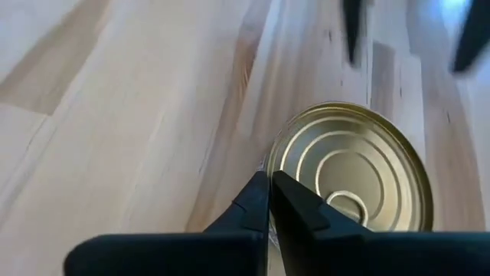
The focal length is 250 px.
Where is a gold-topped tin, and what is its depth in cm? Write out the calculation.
Location: (342, 150)
Endpoints: (287, 125), (432, 202)
Apparent size = √((432 − 287)² + (202 − 125)²) = 164 px
Real size ≈ 8.7 cm
Depth = focal length × real size ÷ apparent size = 250 × 8.7 ÷ 164 = 13.3 cm
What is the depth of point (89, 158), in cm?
12.0
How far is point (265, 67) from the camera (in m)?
0.158
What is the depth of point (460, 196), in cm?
15.7
